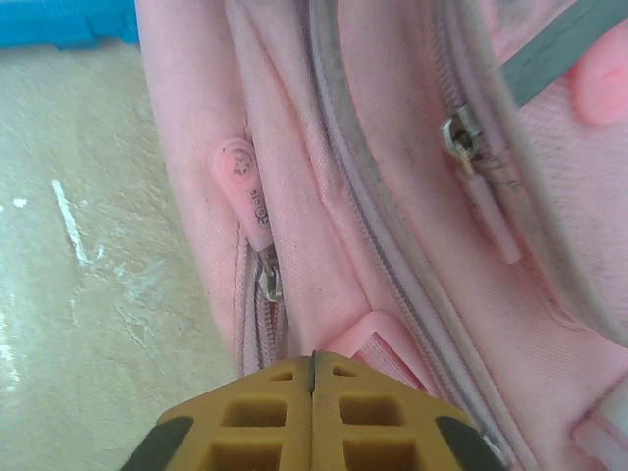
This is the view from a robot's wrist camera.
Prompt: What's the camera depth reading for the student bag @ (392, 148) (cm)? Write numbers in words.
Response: ten centimetres

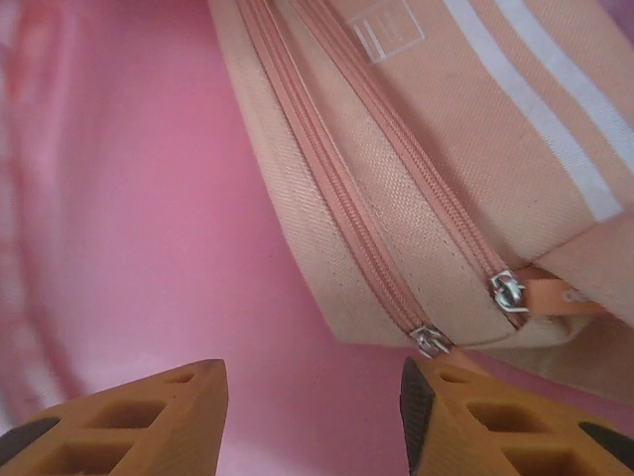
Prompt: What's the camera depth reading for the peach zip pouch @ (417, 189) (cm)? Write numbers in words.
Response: eleven centimetres

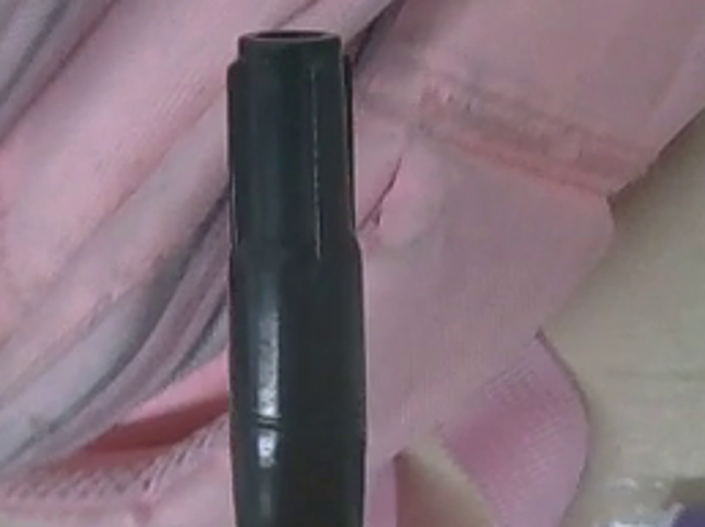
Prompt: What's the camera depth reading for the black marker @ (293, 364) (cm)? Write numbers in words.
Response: seven centimetres

